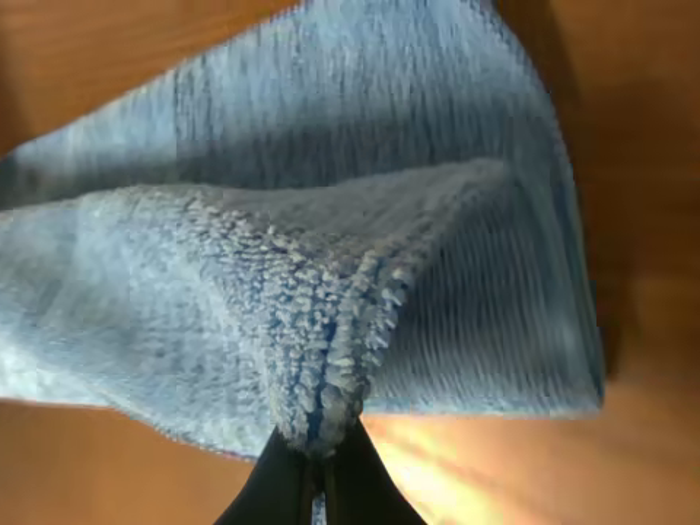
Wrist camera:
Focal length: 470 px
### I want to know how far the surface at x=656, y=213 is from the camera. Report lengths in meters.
0.112 m.

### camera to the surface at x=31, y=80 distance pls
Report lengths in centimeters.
25.6 cm.

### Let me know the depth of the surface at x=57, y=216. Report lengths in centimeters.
16.7 cm.

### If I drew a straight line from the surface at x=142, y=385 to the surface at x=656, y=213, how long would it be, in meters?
0.152 m.

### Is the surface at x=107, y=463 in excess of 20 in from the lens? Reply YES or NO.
NO.

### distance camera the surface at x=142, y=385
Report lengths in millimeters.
151 mm.

